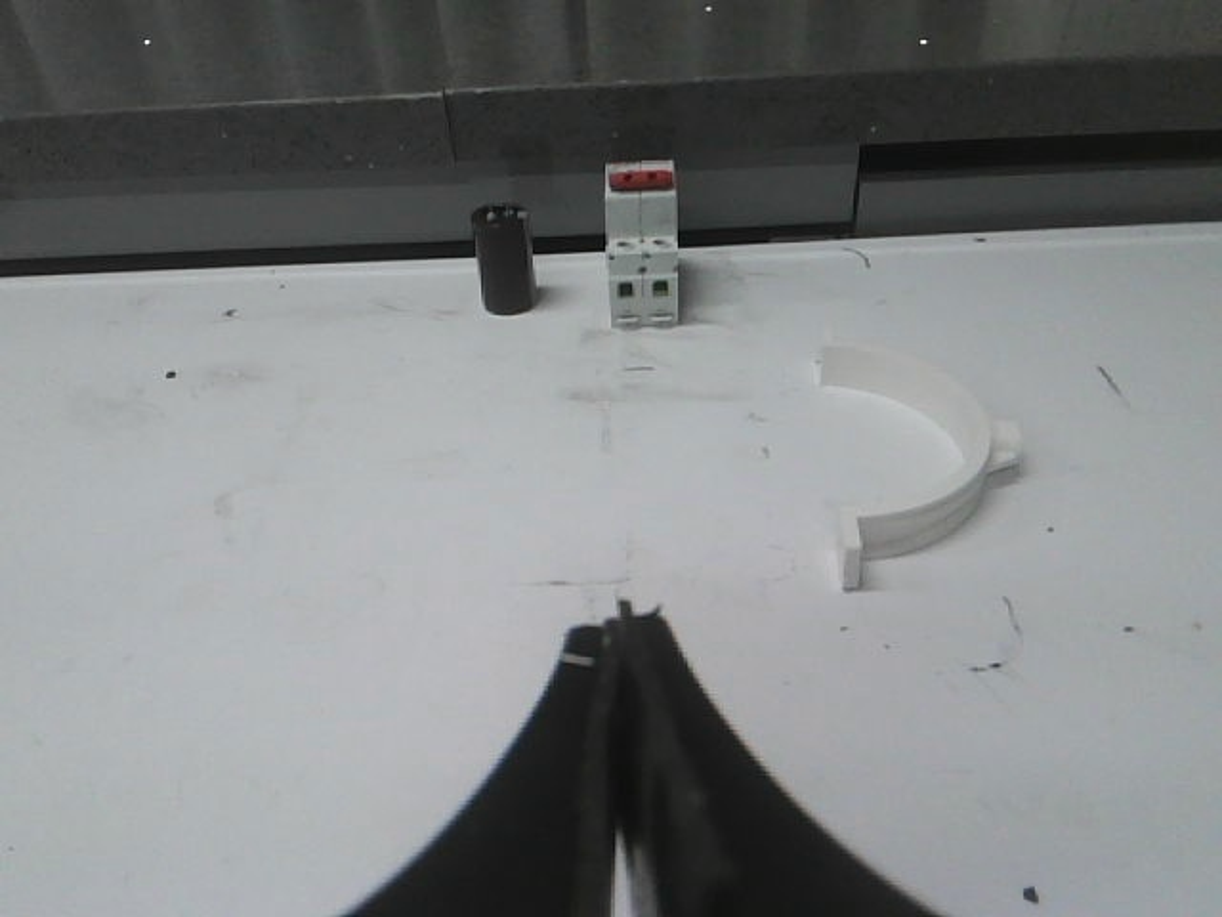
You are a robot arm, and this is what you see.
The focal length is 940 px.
Operator: Give an estimate of the overall length of the cylinder. Tell me briefly.
Robot: The longest measurement of the cylinder is around 5.6 cm.
Operator: how wide would u say the cylinder is
Tell me briefly.
Robot: The cylinder is roughly 2.8 cm across.
Operator: Give the 3D distance separating the breaker at x=642, y=205 and the cylinder at x=499, y=224. Tell me briefly.
Robot: As the crow flies, the breaker at x=642, y=205 to the cylinder at x=499, y=224 is 7.4 cm.
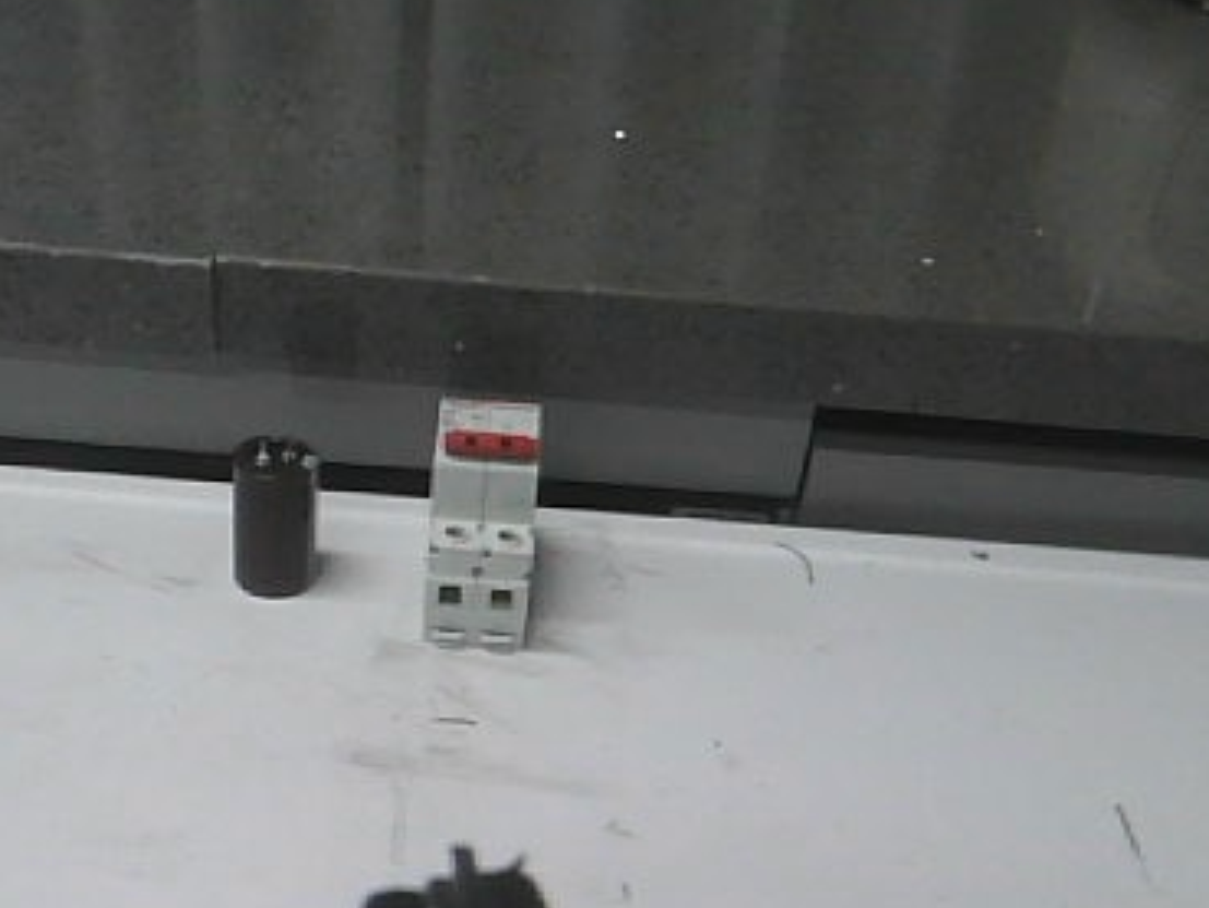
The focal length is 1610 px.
Operator: Give an estimate of the overall length of the breaker. Tell me briefly.
Robot: The longest measurement of the breaker is around 8.3 cm.
Operator: how wide would u say the breaker is
Tell me briefly.
Robot: The breaker is roughly 3.4 cm across.
Operator: Give the 3D distance separating the cylinder at x=276, y=470 and the breaker at x=486, y=454. Tell me briefly.
Robot: As the crow flies, the cylinder at x=276, y=470 to the breaker at x=486, y=454 is 7.4 cm.
